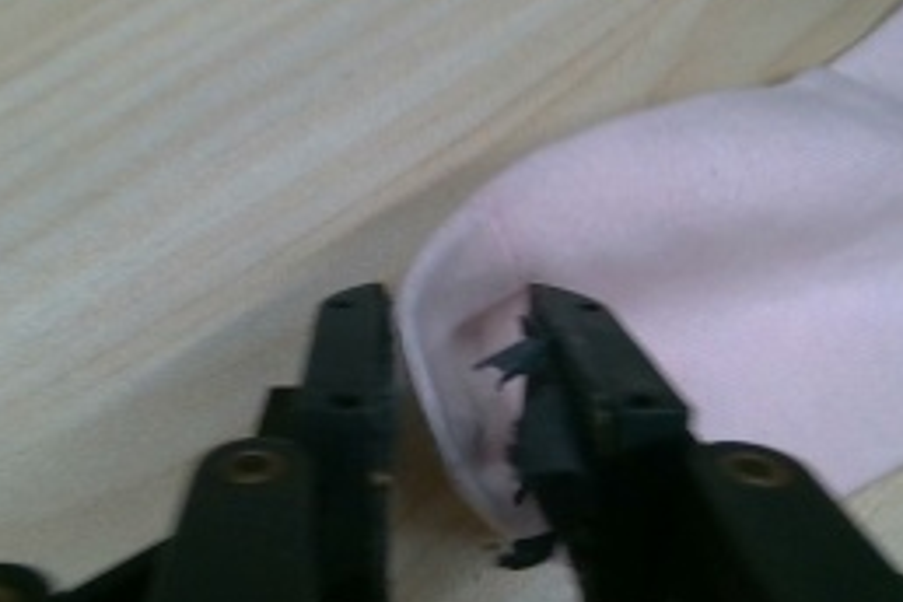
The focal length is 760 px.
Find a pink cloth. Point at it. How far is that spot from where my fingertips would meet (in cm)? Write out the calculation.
Where the fingertips would meet: pixel (457, 362), depth ≈ 11.4 cm
Pink cloth: pixel (848, 232), depth ≈ 11.5 cm
Forward = object depth - fingertip depth = 11.5 - 11.4 = 0.1 cm
Right of the fingertips ≈ 6.0 cm
Down from the fingertips ≈ -2.0 cm
Total distance = √(forward² + right² + down²) = √(0.1² + 6.0² + (-2.0)²) = 6.3 cm
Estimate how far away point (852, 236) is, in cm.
11.6
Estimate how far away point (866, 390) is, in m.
0.13
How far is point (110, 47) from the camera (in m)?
0.13
